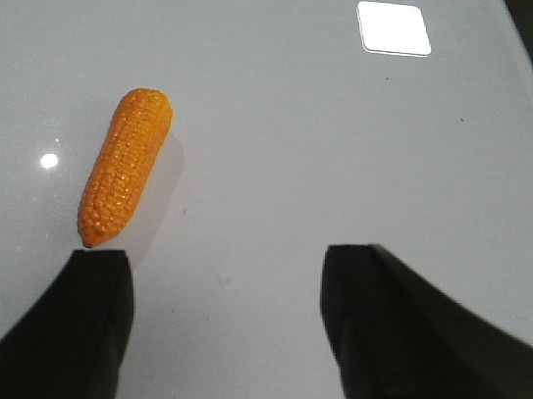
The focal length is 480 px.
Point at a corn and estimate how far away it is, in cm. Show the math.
Position in the image: (141, 120)
Edges: (97, 158), (146, 178)
Apparent span = √((146 - 97)² + (178 - 158)²) = 53 px
Physical span ≈ 3.8 cm
Distance from the camera = focal length · physical span / apparent span = 480 · 3.8 / 53 = 34.4 cm
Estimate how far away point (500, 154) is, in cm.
44.4
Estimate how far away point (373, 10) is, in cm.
53.4
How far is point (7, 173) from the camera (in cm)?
38.1
